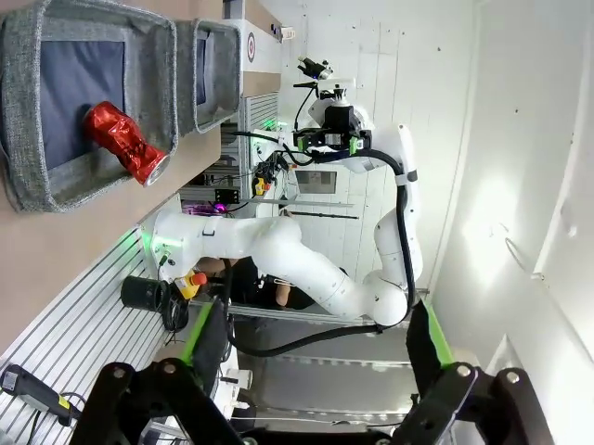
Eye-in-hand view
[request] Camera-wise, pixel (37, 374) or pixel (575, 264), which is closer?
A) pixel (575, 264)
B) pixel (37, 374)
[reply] B
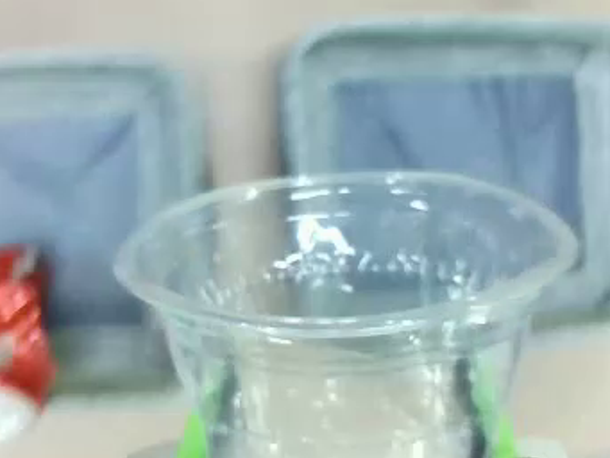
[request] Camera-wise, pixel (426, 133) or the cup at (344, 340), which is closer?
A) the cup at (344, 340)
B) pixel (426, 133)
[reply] A
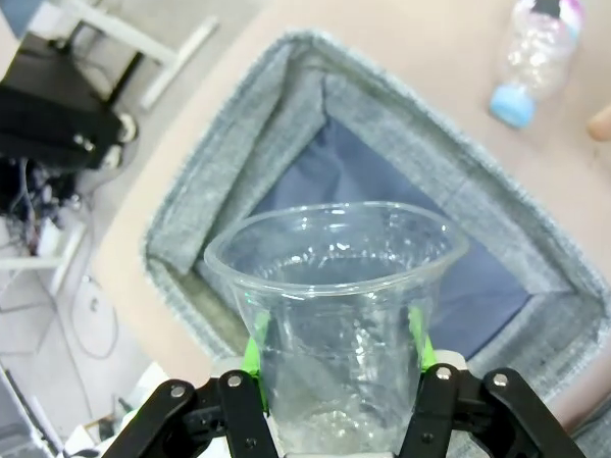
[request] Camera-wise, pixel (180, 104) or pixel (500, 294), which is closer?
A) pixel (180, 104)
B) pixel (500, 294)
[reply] B
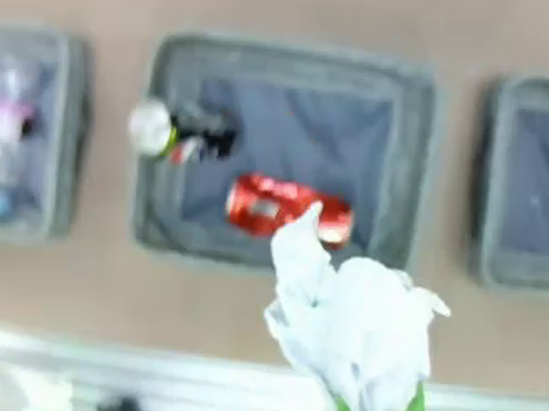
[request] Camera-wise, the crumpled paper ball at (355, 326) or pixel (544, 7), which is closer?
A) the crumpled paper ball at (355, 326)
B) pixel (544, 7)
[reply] A
